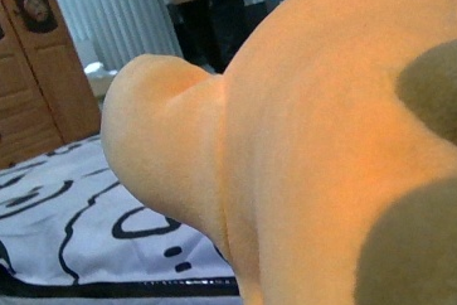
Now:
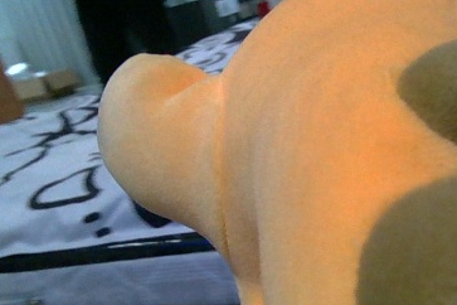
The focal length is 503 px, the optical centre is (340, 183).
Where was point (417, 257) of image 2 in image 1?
on the gripper
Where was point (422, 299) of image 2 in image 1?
on the gripper
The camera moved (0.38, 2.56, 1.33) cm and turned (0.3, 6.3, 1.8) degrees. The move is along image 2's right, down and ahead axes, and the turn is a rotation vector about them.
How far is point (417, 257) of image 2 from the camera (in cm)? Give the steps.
Same point in image 1: it moves with the camera, so can't triangulate
Depth by eye ≈ 5.4 cm
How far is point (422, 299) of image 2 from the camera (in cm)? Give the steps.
Same point in image 1: it moves with the camera, so can't triangulate
Depth by eye ≈ 5.2 cm
